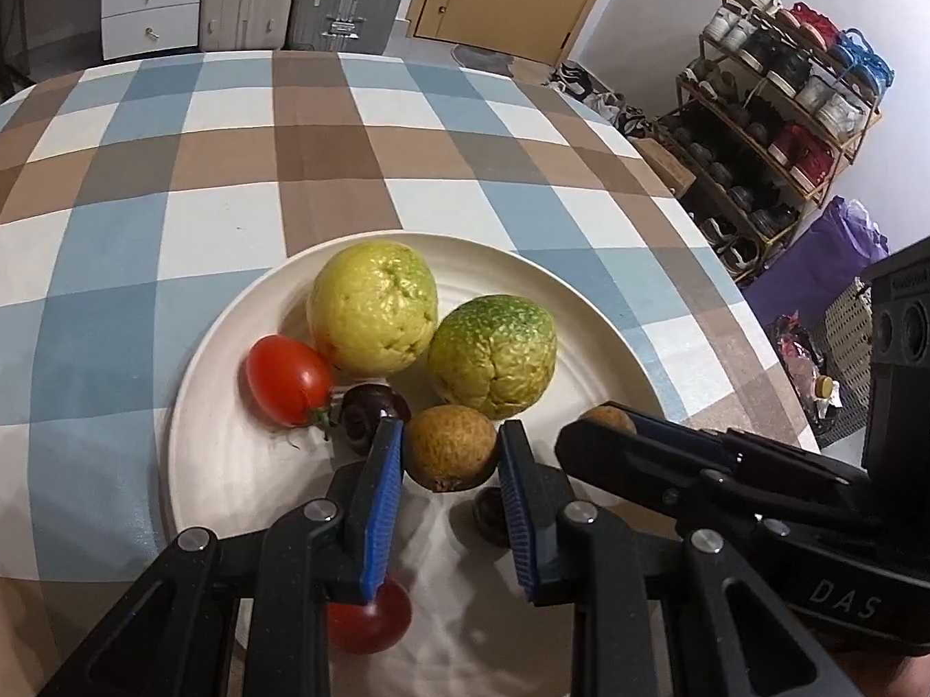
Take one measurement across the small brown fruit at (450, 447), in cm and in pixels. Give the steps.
True span ≈ 2.7 cm
Opposite edges: (450, 405), (450, 492)
Span in the image = 492 - 405 = 87 px
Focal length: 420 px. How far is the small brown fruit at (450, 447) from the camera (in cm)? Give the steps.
Distance = focal length × true span / span in the image = 420 × 2.7 / 87 = 13.0 cm
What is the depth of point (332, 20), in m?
1.233
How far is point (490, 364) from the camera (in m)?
0.166
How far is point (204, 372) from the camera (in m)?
0.146
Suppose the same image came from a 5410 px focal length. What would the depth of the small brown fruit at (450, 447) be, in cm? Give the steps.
Distance = focal length × true span / span in the image = 5410 × 2.7 / 87 = 167.9 cm
